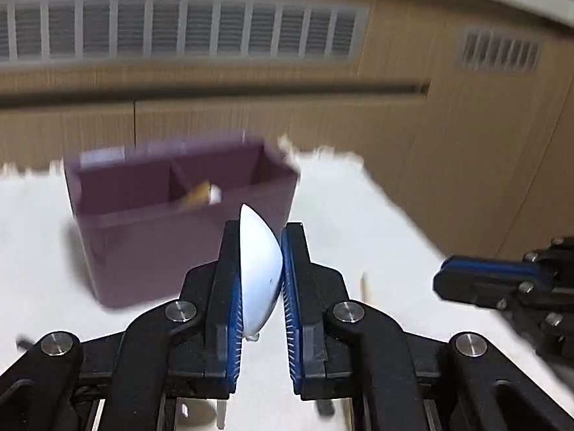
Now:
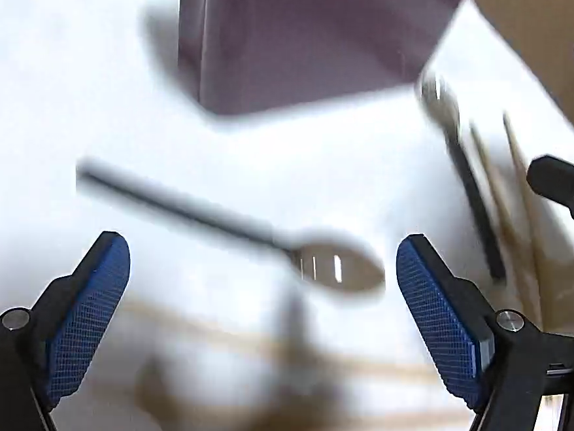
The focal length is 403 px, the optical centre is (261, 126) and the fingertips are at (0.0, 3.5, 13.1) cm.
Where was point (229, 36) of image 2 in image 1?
[97, 251]
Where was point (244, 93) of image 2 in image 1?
[119, 290]
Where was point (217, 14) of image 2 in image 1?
[87, 239]
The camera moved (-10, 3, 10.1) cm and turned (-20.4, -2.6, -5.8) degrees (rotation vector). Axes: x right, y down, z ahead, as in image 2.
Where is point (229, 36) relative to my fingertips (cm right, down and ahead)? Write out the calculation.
Same point in image 1: (97, 251)
Lens distortion: too large to triangulate
Depth by eye ~ 19.4 cm
Right of the camera = (x - centre x) * depth / focal length = (229 - 261) * 19.4 / 403 = -1.5 cm
Down from the camera = (y - centre y) * depth / focal length = (36 - 126) * 19.4 / 403 = -4.3 cm
From the fingertips = (right, down, depth) - fingertips = (-1.5, -4.3, 19.4) - (0.0, 3.5, 13.1) = (-1.5, -7.8, 6.3) cm
Between the fingers? no
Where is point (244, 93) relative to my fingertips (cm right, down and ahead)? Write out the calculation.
Same point in image 1: (119, 290)
Lens distortion: too large to triangulate
Depth by eye ~ 22.6 cm
Right of the camera = (x - centre x) * depth / focal length = (244 - 261) * 22.6 / 403 = -1.0 cm
Down from the camera = (y - centre y) * depth / focal length = (93 - 126) * 22.6 / 403 = -1.9 cm
From the fingertips = (right, down, depth) - fingertips = (-1.0, -1.9, 22.6) - (0.0, 3.5, 13.1) = (-1.0, -5.4, 9.5) cm
Between the fingers? no
